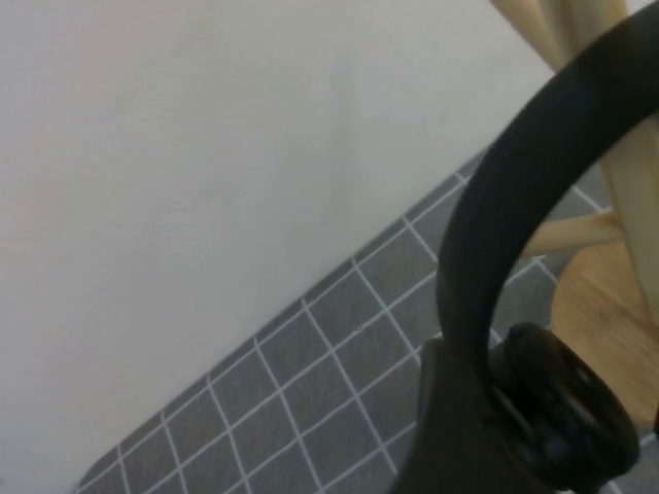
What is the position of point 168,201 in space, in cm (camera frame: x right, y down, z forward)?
(-10.2, -3.2, 39.1)

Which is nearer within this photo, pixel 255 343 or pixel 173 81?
pixel 173 81

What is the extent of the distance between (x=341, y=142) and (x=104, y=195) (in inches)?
5.96

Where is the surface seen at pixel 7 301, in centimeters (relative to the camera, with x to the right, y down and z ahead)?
(-20.2, 3.0, 39.4)

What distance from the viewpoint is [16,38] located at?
28.9 centimetres

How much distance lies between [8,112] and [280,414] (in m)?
0.280

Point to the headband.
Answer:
(515, 185)

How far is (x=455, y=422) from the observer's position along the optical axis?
0.284 feet

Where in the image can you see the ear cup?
(561, 413)

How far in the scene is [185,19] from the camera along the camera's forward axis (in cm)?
31.6

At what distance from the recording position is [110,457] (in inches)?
21.92

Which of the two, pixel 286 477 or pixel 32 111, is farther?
pixel 286 477

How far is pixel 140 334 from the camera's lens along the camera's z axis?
0.462 meters

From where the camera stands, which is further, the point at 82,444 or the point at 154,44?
the point at 82,444

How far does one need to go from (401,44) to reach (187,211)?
169 millimetres

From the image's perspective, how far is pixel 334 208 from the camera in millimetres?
454

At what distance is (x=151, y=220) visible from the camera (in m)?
0.396

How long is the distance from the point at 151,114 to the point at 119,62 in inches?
1.42

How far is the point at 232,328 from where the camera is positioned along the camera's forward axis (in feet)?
1.640
